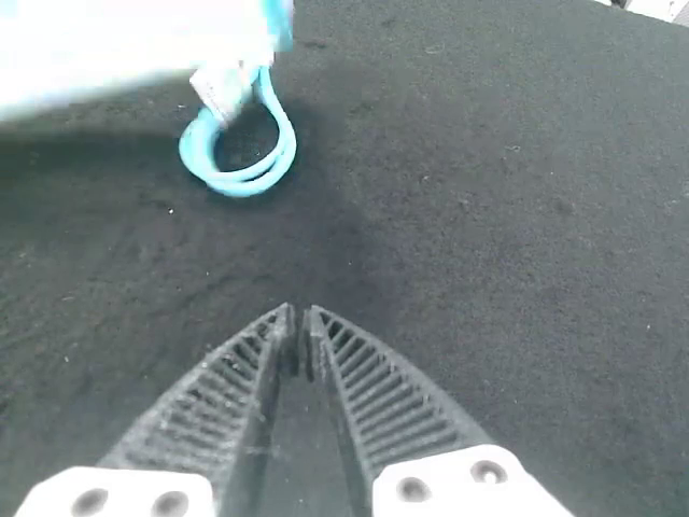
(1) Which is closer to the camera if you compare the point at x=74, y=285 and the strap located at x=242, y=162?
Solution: the point at x=74, y=285
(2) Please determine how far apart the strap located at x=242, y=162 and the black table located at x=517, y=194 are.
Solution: 14.3 cm
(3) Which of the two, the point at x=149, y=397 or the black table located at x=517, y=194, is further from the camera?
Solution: the black table located at x=517, y=194
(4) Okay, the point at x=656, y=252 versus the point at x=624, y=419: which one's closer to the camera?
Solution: the point at x=624, y=419
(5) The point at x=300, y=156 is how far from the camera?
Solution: 25.3 cm
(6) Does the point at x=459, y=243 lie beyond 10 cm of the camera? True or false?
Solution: true
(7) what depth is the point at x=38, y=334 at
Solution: 19.6 cm
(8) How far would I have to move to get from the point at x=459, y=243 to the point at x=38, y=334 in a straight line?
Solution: 18.7 cm
